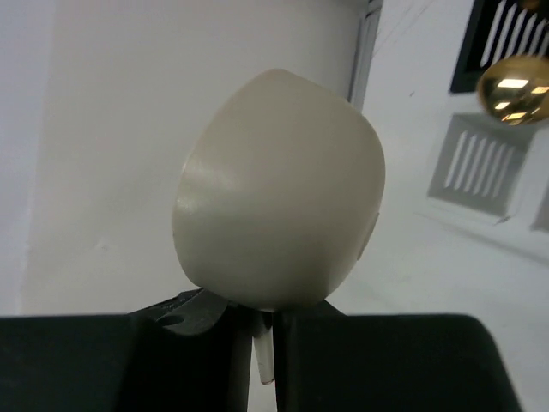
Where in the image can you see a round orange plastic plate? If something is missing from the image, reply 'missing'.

missing

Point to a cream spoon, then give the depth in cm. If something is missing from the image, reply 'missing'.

column 279, row 193, 7.9 centimeters

